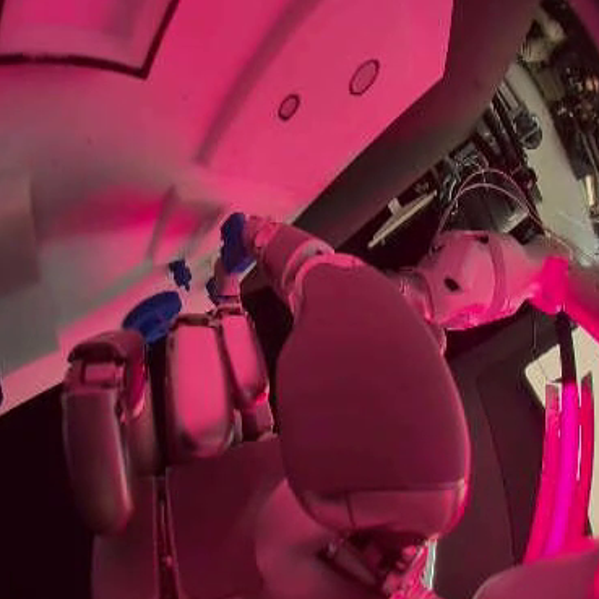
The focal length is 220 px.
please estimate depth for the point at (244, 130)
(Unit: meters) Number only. 0.088
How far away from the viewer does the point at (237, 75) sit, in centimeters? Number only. 6.6
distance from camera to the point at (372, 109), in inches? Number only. 5.3
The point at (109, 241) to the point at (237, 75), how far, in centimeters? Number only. 8.6
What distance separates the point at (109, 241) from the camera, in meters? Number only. 0.082
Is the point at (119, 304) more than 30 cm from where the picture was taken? no
